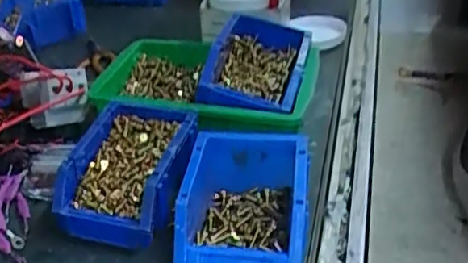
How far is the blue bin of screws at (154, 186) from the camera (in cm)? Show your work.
Endpoints: (142, 105), (97, 242)
Physical size ≈ 15.0 cm
Size in the image = √((142 - 97)² + (242 - 105)²) = 144 px
Focal length ≈ 590 px
Distance = focal length · physical size / size in the image = 590 · 15.0 / 144 = 61.5 cm
